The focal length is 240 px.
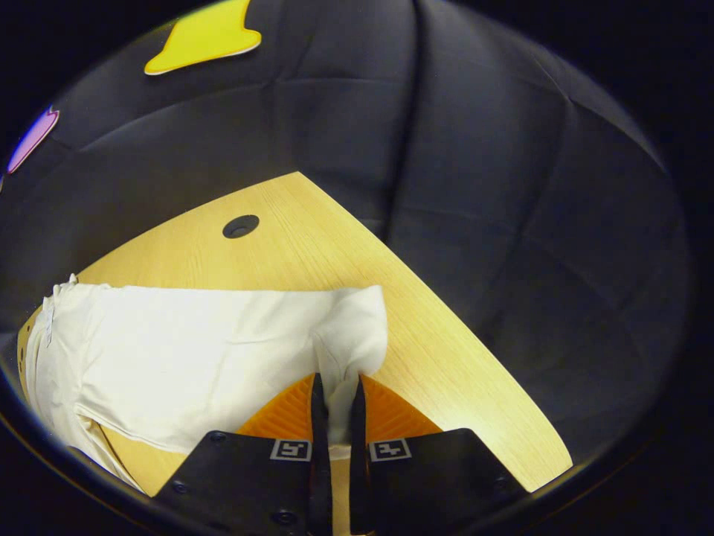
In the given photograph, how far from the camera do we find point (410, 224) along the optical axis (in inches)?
18.79

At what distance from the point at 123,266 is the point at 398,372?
1.384 feet

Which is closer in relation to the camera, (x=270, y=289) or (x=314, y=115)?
(x=270, y=289)

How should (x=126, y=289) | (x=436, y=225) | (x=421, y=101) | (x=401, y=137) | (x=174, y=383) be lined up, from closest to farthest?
(x=174, y=383) < (x=126, y=289) < (x=421, y=101) < (x=401, y=137) < (x=436, y=225)

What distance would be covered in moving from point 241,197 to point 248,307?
0.254 m

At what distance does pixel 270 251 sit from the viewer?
0.252 metres

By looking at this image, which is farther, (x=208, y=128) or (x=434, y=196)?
(x=434, y=196)

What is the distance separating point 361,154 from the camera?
40.6cm

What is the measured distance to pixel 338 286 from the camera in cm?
21.6

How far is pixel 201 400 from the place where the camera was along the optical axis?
13.0 cm

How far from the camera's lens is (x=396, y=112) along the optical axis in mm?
342

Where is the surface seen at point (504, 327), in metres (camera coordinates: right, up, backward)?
(0.374, -0.161, -0.499)

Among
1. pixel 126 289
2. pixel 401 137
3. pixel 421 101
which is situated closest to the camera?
pixel 126 289

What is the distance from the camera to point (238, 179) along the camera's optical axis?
14.31 inches

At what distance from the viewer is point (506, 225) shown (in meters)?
0.389

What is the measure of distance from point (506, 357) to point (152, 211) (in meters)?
0.873

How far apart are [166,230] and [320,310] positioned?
328 millimetres

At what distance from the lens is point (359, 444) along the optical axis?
6.9 cm

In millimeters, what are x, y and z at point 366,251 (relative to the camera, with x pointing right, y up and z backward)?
(10, 19, -250)

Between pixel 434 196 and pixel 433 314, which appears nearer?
pixel 433 314

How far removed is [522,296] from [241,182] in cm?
62.6

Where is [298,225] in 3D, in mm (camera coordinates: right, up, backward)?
(-71, 60, -286)

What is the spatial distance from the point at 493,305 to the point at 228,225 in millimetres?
587
